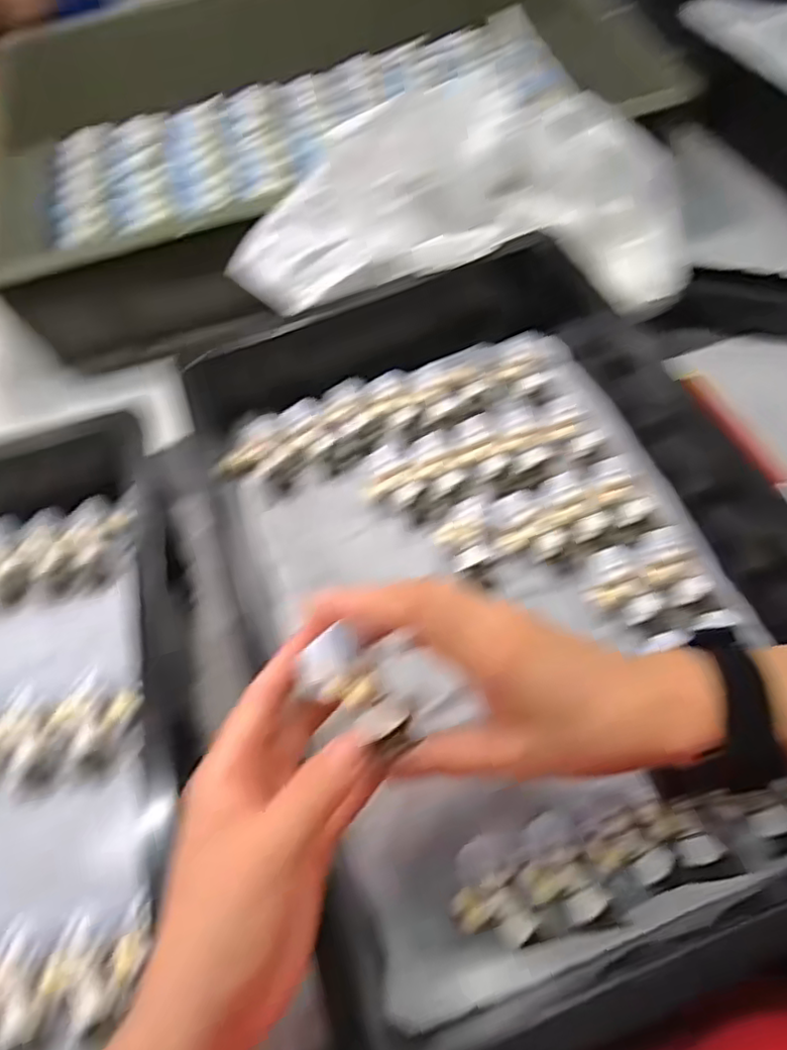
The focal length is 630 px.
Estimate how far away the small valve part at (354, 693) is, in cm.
27.1
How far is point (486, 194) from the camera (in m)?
0.446
